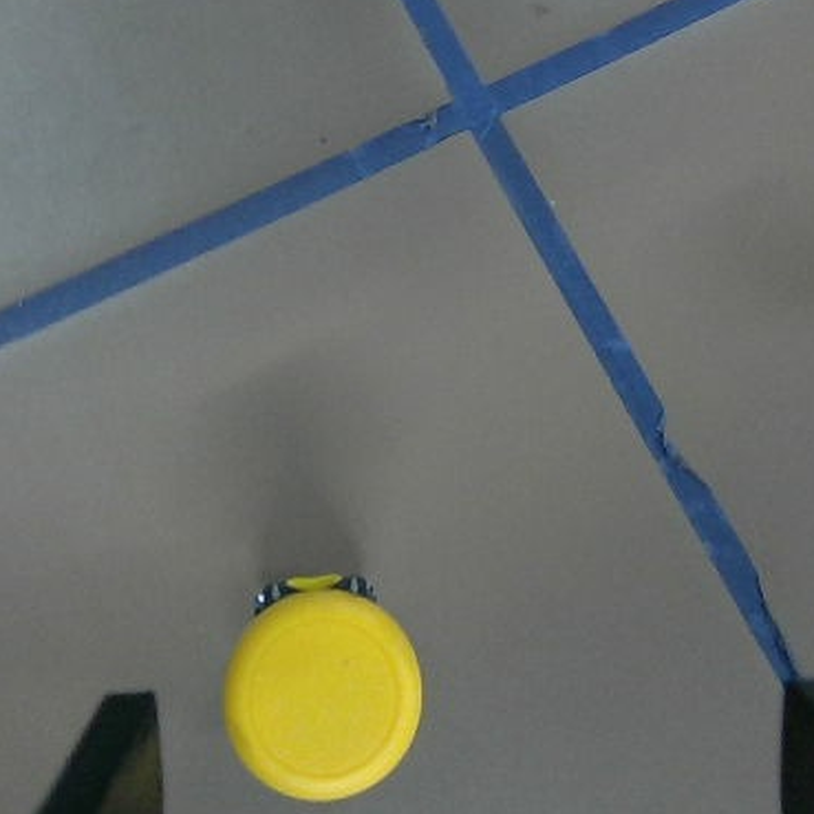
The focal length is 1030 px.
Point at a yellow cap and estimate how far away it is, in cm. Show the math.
Position in the image: (323, 673)
Edge pixels: (323, 592), (323, 799)
Span in pixels = 799 - 592 = 207 px
Physical span ≈ 3.9 cm
Depth = focal length · physical span / span in pixels = 1030 · 3.9 / 207 = 19.4 cm
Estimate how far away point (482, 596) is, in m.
0.28
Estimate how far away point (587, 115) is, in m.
0.31
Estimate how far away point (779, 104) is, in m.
0.31
